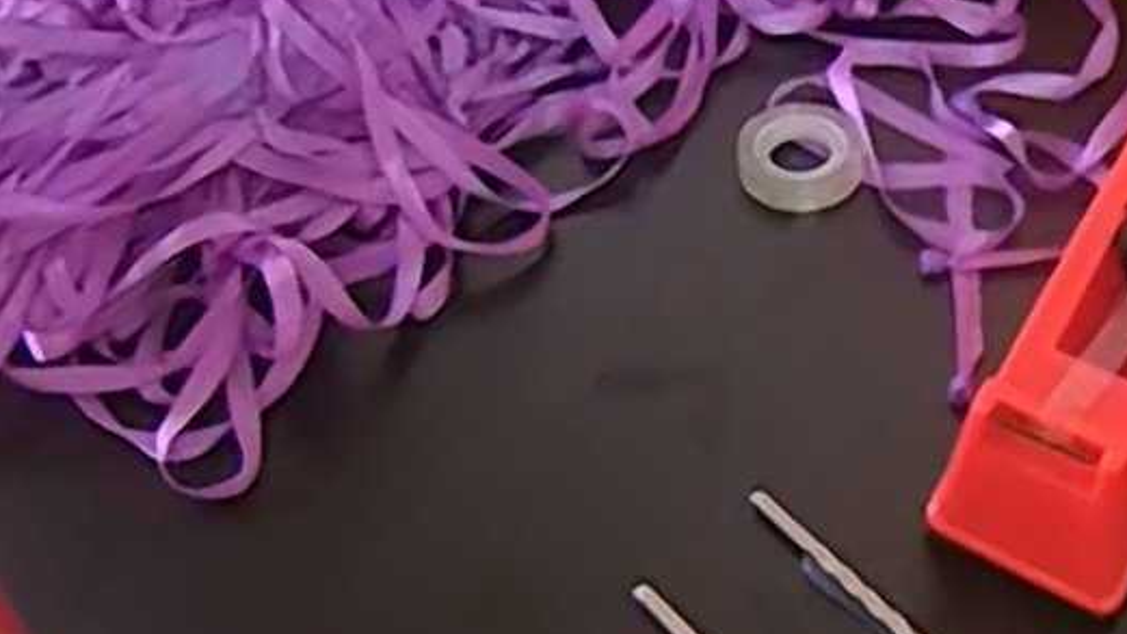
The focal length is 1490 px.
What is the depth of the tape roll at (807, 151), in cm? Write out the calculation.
Edges: (735, 157), (864, 157)
True size ≈ 5.1 cm
Size in pixels = 864 - 735 = 129 px
Depth = focal length × true size / size in pixels = 1490 × 5.1 / 129 = 58.9 cm
